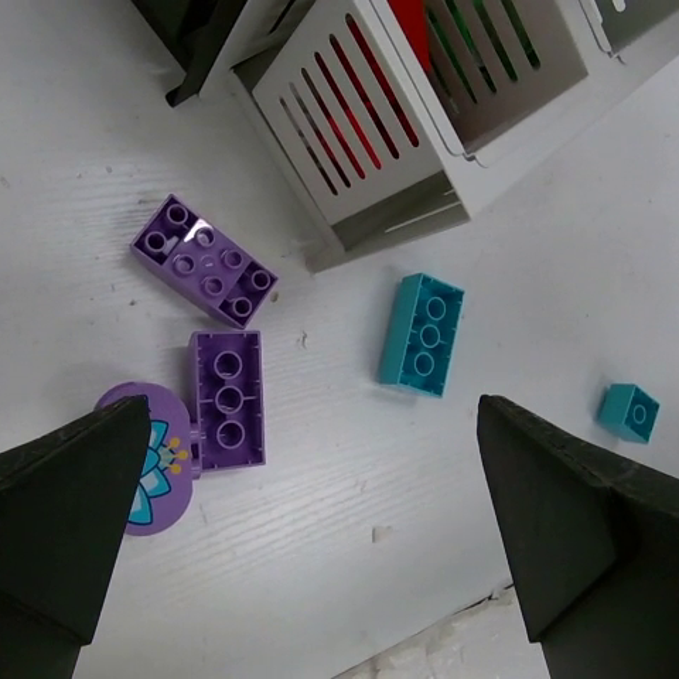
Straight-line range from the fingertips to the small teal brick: 32 cm.
